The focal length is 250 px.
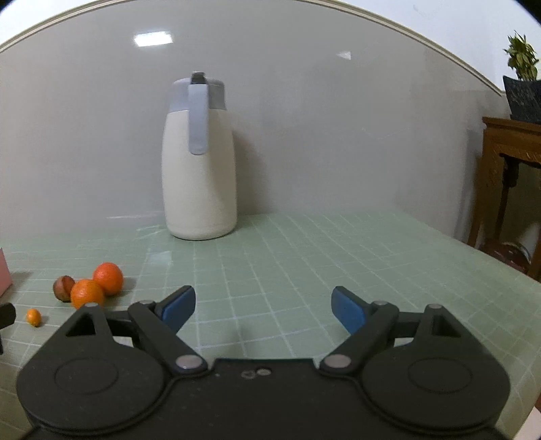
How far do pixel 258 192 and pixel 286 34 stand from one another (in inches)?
14.57

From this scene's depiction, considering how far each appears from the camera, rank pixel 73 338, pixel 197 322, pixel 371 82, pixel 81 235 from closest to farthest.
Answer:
pixel 73 338 → pixel 197 322 → pixel 81 235 → pixel 371 82

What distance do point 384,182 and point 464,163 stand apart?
1.366 ft

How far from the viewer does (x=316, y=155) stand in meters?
0.534

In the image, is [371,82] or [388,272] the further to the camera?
[371,82]

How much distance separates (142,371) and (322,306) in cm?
22.0

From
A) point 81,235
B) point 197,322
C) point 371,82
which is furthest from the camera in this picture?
point 371,82

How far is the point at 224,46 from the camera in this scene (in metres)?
0.415

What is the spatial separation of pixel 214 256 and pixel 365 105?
1.610 ft

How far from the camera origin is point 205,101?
304 millimetres

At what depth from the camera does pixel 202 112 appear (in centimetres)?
30.4

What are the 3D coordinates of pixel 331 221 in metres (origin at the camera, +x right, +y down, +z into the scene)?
(0.139, -0.018, 0.503)

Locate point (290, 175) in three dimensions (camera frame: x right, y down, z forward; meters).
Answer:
(0.058, -0.118, 0.536)

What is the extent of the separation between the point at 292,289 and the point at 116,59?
1.808 feet

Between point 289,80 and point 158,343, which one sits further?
point 289,80

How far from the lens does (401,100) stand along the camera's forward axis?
535 millimetres

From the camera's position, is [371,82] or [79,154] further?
[371,82]

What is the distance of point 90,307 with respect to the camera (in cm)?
7.8

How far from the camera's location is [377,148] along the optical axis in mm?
564

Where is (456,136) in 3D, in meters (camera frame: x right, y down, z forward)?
(0.645, -0.313, 0.616)

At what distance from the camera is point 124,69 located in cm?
38.3

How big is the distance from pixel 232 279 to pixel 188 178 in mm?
171

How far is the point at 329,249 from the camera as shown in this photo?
0.373 m
